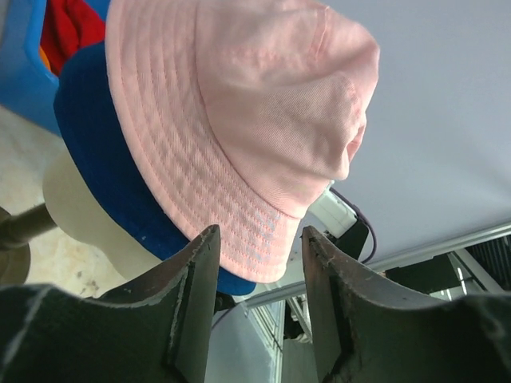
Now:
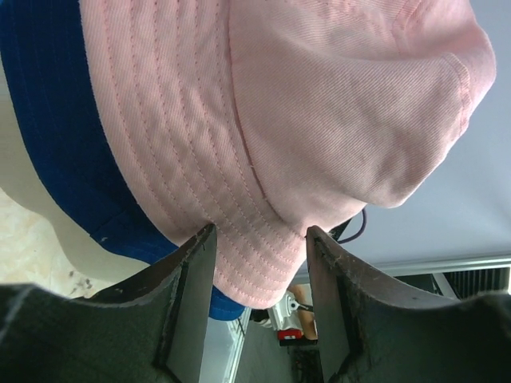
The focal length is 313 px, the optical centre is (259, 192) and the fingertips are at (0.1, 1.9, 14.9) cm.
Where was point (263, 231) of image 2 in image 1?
[257, 216]
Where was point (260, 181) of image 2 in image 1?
[241, 175]
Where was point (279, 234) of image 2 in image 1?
[269, 215]
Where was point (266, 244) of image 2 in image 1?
[263, 227]
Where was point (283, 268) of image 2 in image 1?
[279, 244]
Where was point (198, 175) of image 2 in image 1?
[200, 182]
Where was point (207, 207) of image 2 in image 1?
[212, 206]
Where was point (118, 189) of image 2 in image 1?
[149, 201]
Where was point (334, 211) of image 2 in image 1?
[299, 185]
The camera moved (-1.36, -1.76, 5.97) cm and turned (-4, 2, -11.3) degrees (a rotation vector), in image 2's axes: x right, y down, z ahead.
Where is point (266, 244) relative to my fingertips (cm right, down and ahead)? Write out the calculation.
In image 1: (263, 227)
Lens distortion: small
With the camera's turn undone = (263, 227) rotated by (4, -2, 11.3) degrees = (247, 204)
Disparity in y = 204 - 244 = -40 px
Pixels from centre = 204 - 192 = 12 px
Depth = (focal length * move down - pixels from centre * move ahead) / disparity = (313 * (-1.76) - 12 * 5.97) / (-40) = (-550.88 - 71.64) / (-40) = -622.52 / (-40) = 15.6 cm
Right of the camera = (x - centre x) * depth / focal length = (266 - 259) * 15.6 / 313 = 0.3 cm
Down from the camera = (y - centre y) * depth / focal length = (244 - 192) * 15.6 / 313 = 2.6 cm
Offset = (right, down, depth) - fingertips = (0.3, 2.6, 15.6) - (0.1, 1.9, 14.9) = (0.2, 0.7, 0.7) cm
If I closed now, would that point be between the fingertips? yes
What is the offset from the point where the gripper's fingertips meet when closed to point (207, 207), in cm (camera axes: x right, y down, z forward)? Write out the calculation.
In image 1: (212, 206)
Lens distortion: small
With the camera's turn undone = (212, 206) rotated by (4, -2, 11.3) degrees = (201, 174)
Disparity in y = 174 - 207 = -33 px
Pixels from centre = 174 - 192 = -18 px
Depth = (focal length * move down - pixels from centre * move ahead) / disparity = (313 * (-1.76) - (-18) * 5.97) / (-33) = (-550.88 - (-107.46)) / (-33) = -443.42 / (-33) = 13.4 cm
Right of the camera = (x - centre x) * depth / focal length = (207 - 259) * 13.4 / 313 = -2.2 cm
Down from the camera = (y - centre y) * depth / focal length = (207 - 192) * 13.4 / 313 = 0.6 cm
Offset = (right, down, depth) - fingertips = (-2.2, 0.6, 13.4) - (0.1, 1.9, 14.9) = (-2.3, -1.3, -1.5) cm
If I closed now, would that point be between the fingertips? no
